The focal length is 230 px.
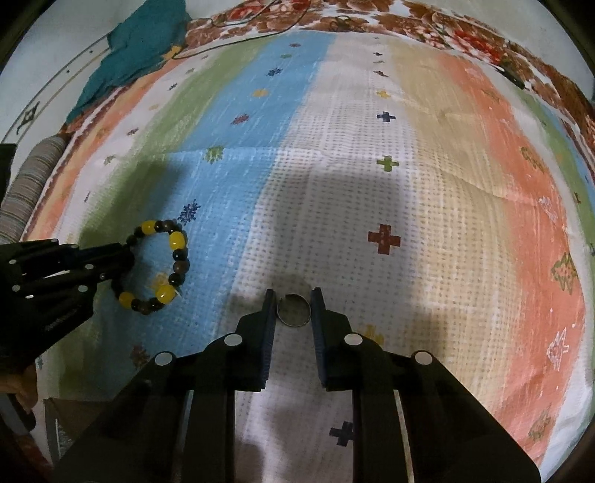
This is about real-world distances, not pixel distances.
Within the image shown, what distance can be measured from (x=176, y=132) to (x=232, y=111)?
70 mm

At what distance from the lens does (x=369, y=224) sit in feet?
0.44

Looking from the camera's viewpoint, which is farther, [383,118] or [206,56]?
[206,56]

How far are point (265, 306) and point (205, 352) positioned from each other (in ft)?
0.13

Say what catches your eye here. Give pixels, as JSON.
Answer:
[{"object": "small metal ring", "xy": [293, 310]}, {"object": "striped roll", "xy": [26, 189]}]

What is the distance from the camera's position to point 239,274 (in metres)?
0.13

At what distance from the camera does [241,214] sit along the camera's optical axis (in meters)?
0.15

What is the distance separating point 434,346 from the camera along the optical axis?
0.10 meters

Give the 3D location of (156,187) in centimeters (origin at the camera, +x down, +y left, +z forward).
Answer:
(-5.2, 13.2, 18.0)

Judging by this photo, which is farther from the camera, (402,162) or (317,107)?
(317,107)

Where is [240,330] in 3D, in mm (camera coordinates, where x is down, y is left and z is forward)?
(35, 23, 85)

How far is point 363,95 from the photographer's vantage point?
0.19 m

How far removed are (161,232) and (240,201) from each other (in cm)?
7.0

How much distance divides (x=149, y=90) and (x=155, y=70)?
182 mm

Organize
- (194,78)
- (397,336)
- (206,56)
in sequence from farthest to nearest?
(206,56)
(194,78)
(397,336)

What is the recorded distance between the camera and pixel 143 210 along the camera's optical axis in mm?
171

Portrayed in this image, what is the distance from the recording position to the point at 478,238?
4.63 inches

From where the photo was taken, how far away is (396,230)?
12.9cm
